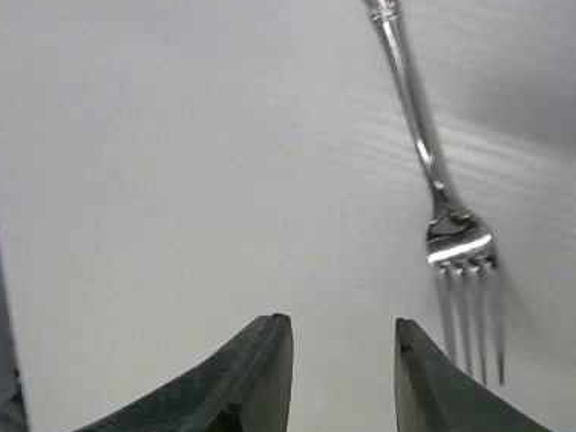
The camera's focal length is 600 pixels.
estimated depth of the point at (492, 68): 20.0 cm
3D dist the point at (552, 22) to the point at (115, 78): 18.5 cm
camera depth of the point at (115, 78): 28.0 cm
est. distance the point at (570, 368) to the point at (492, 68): 12.2 cm
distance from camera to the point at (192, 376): 10.2 cm
